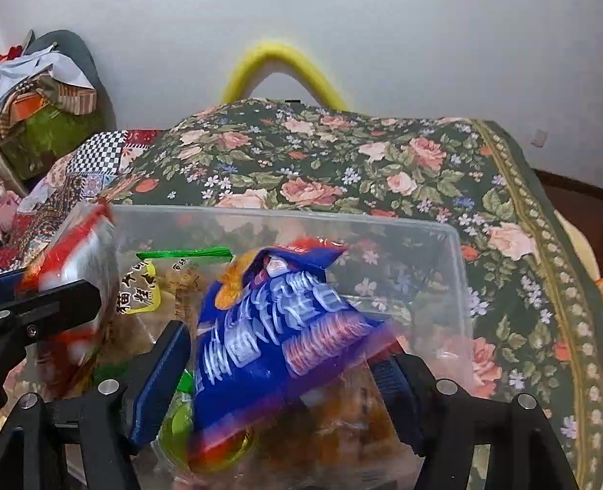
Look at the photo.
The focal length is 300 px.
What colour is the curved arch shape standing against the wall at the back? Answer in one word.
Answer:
Yellow
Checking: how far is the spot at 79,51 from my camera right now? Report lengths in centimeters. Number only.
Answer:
88.3
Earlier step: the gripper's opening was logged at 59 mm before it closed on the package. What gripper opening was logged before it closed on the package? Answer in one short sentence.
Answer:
The logged gripper opening was 59 mm.
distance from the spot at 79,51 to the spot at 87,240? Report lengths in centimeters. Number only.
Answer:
149.4
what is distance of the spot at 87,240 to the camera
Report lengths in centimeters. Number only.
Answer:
12.3
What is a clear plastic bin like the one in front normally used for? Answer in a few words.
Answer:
Storing and organising items
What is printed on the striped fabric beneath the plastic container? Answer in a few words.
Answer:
It's floral, not striped.
